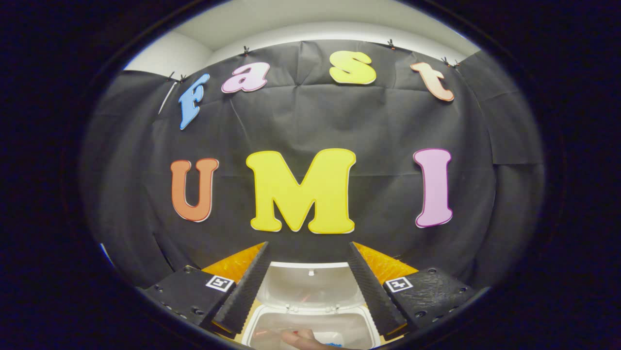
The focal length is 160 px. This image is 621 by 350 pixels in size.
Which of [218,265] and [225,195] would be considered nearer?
[218,265]

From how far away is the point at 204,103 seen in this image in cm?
50.7

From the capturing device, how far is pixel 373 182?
45.6 cm

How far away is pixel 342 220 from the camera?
0.467 meters

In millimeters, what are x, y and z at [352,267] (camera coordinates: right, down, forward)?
(39, 95, 123)

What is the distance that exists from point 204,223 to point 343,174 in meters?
0.577

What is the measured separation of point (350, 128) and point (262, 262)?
47.9cm

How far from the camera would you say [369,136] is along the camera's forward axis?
1.512 ft

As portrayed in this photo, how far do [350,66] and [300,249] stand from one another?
81.5 centimetres

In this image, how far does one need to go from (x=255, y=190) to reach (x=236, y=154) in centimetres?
16.6

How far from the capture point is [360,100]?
0.461 meters

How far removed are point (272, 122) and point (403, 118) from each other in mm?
465

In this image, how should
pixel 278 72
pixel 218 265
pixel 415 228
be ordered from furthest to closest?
pixel 278 72
pixel 415 228
pixel 218 265

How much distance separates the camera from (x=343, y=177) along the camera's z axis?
18.31 inches

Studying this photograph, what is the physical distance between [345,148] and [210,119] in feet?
1.863

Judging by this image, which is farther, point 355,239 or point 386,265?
point 355,239

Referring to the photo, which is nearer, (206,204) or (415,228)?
(415,228)

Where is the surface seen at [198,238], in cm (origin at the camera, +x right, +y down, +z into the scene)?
(-49.5, 28.8, 49.0)

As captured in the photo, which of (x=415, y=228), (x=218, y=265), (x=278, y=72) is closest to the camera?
(x=218, y=265)

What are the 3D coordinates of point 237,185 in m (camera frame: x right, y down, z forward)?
(-0.257, 0.021, 0.494)

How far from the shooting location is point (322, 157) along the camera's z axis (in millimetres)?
470

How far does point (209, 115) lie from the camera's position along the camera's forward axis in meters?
0.504

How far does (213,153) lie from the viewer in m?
0.500
